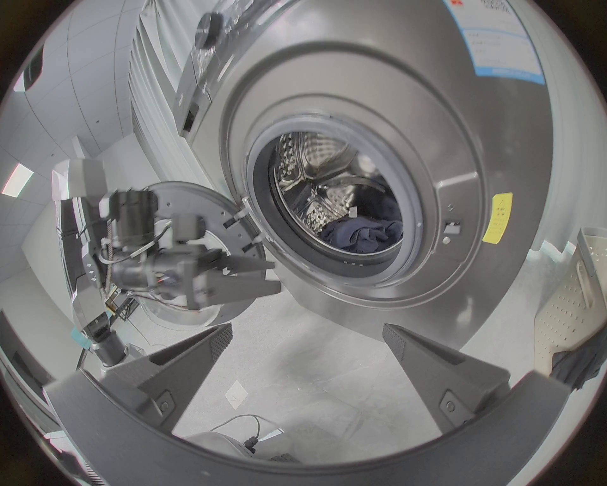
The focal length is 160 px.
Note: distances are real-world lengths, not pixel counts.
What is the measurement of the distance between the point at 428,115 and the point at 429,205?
0.089 meters

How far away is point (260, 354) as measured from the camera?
0.604 m

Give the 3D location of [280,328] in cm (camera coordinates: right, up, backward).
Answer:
(-10.4, -38.2, -67.5)

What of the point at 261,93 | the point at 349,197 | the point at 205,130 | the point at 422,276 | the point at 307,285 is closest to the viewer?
the point at 261,93

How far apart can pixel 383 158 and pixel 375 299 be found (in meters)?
0.277

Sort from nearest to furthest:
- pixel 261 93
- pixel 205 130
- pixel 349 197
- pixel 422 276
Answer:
pixel 261 93 → pixel 422 276 → pixel 205 130 → pixel 349 197

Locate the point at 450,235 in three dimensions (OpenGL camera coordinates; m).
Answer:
(0.165, 0.007, -0.146)

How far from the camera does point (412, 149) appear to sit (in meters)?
0.124

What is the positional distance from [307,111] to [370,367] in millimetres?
637

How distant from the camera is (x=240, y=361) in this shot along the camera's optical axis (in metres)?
0.603

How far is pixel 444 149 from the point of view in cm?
10.3

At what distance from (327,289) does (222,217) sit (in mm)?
318

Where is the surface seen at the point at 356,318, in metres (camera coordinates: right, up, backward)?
(0.152, -0.219, -0.438)

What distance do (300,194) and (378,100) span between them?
0.454 metres

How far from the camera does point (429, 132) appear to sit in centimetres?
10.2

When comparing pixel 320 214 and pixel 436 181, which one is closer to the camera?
pixel 436 181

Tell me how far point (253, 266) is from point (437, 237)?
0.836 ft

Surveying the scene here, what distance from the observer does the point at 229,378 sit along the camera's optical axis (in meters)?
0.545

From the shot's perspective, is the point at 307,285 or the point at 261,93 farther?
the point at 307,285

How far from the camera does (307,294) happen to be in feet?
1.779

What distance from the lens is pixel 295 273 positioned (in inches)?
18.48

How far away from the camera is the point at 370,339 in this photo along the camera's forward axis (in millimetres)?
491

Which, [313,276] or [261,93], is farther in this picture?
[313,276]
